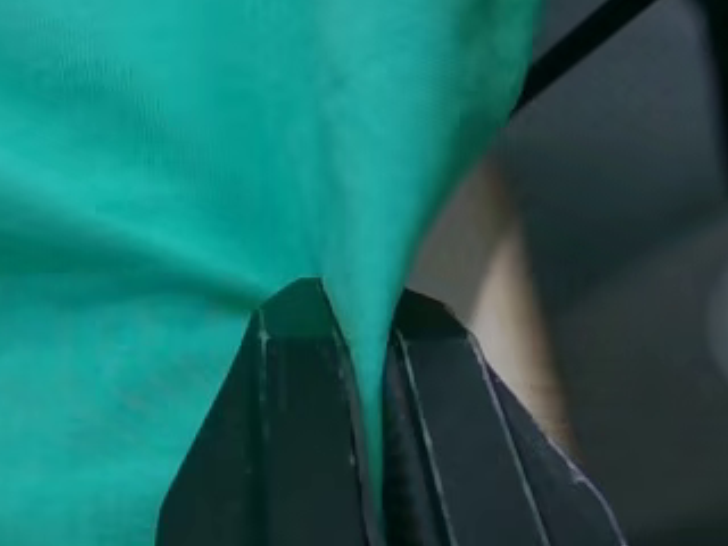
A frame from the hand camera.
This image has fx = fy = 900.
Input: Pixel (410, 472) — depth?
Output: roughly 70 mm
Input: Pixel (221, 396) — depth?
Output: roughly 73 mm
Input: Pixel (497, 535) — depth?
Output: roughly 64 mm
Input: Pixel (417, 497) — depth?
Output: roughly 68 mm
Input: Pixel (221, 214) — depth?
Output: roughly 98 mm
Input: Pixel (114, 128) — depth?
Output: roughly 99 mm
